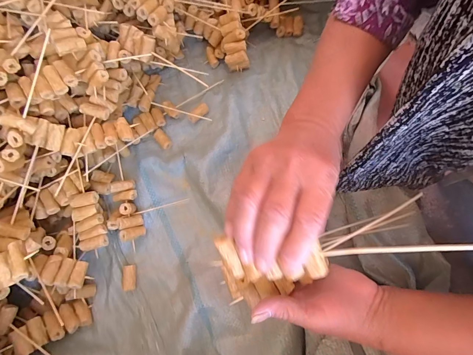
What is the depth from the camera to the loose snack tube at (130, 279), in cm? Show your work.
Opposite edges: (129, 265), (129, 291)
True size across the view ~ 4.1 cm
Apparent size = 291 - 265 = 26 px
Focal length ~ 290 px
Distance = focal length * true size / apparent size = 290 * 4.1 / 26 = 45.7 cm
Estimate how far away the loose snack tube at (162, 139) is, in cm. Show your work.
Opposite edges: (155, 130), (168, 147)
True size across the view ~ 4.0 cm
Apparent size = sqrt((168 - 155)**2 + (147 - 130)**2) = 21 px
Distance = focal length * true size / apparent size = 290 * 4.0 / 21 = 55.2 cm
